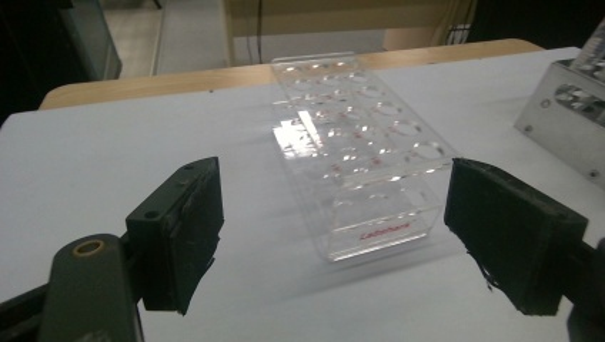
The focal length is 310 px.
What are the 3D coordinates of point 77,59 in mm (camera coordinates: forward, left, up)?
(1144, 836, 417)

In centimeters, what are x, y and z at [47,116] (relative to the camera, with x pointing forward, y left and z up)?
(31.6, 26.2, 5.7)

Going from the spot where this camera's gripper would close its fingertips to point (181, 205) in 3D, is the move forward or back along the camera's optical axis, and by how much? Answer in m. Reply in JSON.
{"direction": "back", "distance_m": 0.041}

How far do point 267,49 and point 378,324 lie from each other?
230.9cm

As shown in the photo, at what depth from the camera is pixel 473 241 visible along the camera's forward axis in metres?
0.089

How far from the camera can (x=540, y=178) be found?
274mm

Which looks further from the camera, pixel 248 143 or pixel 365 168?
pixel 248 143

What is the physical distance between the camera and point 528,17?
115.5cm

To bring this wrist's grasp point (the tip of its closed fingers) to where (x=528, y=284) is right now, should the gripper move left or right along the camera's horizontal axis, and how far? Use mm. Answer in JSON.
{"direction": "right", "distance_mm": 42}

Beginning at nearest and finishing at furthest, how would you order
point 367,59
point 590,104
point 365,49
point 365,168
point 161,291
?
1. point 161,291
2. point 365,168
3. point 590,104
4. point 367,59
5. point 365,49

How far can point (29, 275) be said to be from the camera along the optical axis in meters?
0.189

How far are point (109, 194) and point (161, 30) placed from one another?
266.5 centimetres

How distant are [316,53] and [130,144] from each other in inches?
82.96

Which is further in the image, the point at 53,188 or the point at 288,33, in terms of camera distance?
the point at 288,33

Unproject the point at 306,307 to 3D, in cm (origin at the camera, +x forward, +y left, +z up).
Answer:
(18.2, -0.2, -8.0)

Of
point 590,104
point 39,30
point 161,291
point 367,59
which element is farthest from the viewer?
point 39,30

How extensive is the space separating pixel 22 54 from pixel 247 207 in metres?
1.176

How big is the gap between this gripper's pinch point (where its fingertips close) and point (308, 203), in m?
0.134

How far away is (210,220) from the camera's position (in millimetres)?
86

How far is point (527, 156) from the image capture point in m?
0.297

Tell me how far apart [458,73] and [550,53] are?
0.669 ft

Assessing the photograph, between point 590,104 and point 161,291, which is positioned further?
point 590,104

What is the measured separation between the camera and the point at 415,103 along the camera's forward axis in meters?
0.363

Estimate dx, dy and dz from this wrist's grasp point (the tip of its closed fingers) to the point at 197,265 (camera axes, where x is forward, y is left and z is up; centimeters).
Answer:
(-3.4, 3.6, -2.2)

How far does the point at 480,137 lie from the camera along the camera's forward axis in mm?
318

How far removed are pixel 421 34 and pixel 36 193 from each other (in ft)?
6.669

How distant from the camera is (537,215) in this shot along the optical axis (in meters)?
0.068
